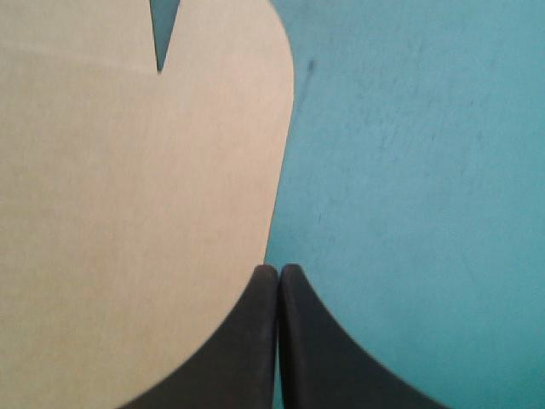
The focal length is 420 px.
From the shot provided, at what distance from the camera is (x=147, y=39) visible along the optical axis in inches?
12.35

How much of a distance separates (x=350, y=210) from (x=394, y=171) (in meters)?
0.047

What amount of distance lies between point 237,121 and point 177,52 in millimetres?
68

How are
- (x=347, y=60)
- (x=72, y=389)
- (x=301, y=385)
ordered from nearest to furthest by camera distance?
(x=301, y=385), (x=72, y=389), (x=347, y=60)

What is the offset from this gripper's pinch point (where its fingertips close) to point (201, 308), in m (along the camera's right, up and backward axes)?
(-0.051, -0.055, -0.177)

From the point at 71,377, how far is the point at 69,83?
0.663 ft

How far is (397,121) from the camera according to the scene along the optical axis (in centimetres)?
33.2

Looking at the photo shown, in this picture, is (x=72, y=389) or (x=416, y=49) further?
(x=416, y=49)

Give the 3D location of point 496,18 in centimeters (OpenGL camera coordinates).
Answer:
(18.5, 13.6, -34.8)

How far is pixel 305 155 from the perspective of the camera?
1.053 ft

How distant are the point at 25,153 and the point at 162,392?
28.5cm

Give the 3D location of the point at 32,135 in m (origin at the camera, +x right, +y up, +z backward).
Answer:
(-0.168, 0.034, -0.298)

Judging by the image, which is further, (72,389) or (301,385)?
(72,389)

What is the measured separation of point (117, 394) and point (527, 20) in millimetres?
424

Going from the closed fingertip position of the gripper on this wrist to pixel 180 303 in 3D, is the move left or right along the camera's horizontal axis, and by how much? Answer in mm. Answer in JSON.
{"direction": "left", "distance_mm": 65}

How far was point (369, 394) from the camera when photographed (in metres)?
0.062

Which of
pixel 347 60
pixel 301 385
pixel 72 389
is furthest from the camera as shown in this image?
pixel 347 60

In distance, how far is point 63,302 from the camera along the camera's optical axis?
0.289 meters

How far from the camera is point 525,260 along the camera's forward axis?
33.0 centimetres

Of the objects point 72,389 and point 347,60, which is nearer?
point 72,389

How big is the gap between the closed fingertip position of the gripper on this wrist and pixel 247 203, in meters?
0.191

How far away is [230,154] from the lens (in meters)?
0.314

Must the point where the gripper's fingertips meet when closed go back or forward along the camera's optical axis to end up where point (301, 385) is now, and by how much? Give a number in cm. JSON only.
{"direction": "back", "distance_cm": 5.7}

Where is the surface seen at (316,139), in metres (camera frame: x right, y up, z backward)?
(0.034, 0.035, -0.323)

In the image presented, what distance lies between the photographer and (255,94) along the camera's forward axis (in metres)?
0.320

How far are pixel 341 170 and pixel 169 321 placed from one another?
0.546 feet

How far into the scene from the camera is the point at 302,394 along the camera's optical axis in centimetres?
6.3
